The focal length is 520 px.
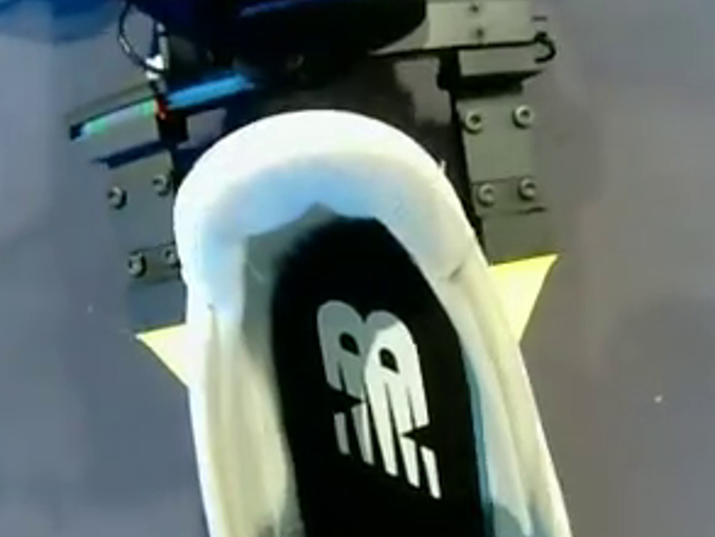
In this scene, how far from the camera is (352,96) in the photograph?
0.20m

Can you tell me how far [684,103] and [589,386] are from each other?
0.464ft

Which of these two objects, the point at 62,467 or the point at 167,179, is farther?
the point at 62,467

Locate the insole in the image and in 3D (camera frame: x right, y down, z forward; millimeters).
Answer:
(374, 369), at (5, 29, 145)

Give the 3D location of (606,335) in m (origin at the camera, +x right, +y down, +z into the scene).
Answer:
(0.095, 0.023, 0.179)

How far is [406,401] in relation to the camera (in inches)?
5.61

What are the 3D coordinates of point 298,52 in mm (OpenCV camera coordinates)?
(-15, -54, 120)

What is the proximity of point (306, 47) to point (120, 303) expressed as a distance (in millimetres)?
126

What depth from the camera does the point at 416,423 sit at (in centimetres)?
14.1

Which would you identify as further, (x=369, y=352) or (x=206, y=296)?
(x=369, y=352)

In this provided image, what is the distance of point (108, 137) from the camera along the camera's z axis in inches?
5.06

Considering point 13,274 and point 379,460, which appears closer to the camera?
point 379,460

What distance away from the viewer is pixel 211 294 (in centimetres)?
9.5

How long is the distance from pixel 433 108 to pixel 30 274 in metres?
0.18

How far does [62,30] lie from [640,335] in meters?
0.31

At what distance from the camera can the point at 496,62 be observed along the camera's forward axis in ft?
0.40

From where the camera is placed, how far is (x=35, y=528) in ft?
0.57

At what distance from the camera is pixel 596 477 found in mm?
170
